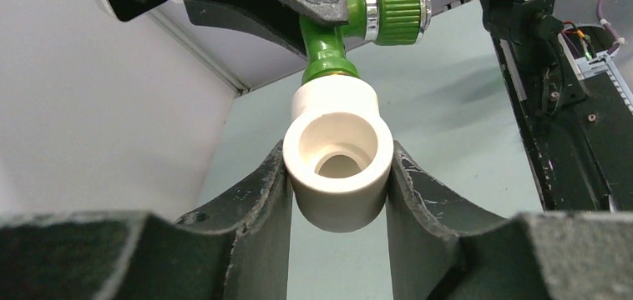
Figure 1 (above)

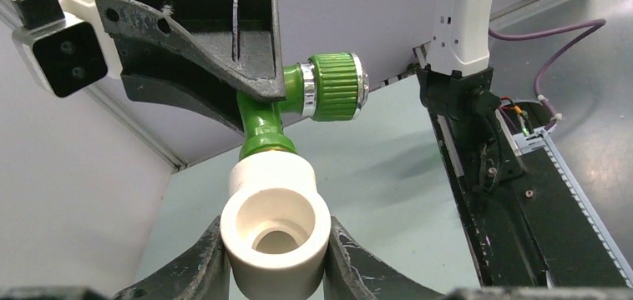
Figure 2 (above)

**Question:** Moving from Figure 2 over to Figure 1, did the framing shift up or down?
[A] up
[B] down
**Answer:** B

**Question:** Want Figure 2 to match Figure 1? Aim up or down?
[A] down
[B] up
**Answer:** A

